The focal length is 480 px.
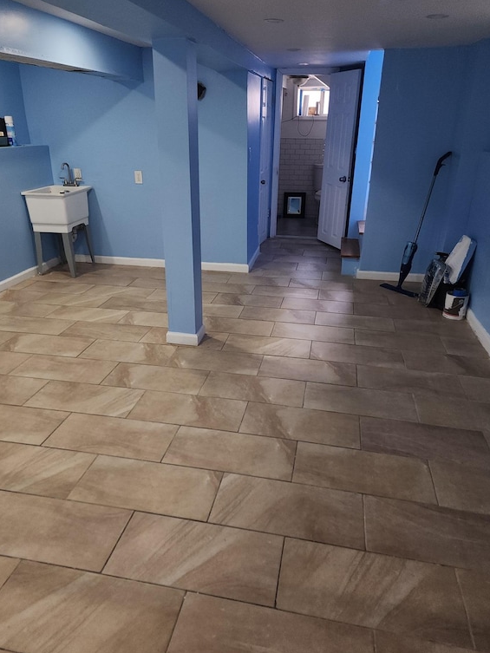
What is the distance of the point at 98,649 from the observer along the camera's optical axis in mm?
1588

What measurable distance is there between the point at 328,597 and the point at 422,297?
11.1 feet

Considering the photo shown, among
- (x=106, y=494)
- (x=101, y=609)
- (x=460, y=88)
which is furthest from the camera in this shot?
(x=460, y=88)

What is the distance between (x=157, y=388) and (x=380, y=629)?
190 cm

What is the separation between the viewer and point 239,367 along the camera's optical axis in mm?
3386

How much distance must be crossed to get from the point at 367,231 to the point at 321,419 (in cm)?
299

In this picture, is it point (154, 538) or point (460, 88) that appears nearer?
point (154, 538)

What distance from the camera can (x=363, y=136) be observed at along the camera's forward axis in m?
5.82

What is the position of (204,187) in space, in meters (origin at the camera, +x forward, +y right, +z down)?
(5.29, -0.45, -1.54)

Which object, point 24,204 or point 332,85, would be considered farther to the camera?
point 332,85

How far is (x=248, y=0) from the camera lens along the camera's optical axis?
8.34 feet

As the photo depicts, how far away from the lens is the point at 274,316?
14.0 ft

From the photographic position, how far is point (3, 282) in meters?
4.73

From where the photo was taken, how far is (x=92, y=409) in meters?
2.86

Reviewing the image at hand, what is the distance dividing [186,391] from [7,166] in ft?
10.4

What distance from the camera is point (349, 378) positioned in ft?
10.6

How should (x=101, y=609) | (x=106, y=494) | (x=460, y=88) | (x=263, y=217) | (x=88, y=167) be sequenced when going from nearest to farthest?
(x=101, y=609)
(x=106, y=494)
(x=460, y=88)
(x=88, y=167)
(x=263, y=217)

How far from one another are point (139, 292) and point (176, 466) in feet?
8.95

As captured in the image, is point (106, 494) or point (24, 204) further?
point (24, 204)

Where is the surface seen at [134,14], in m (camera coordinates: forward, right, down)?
(2.19, -0.51, -1.44)

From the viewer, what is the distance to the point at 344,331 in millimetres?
3962

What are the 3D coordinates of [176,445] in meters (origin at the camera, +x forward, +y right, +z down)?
(2.56, -0.37, 0.64)

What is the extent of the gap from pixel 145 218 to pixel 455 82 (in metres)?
3.43
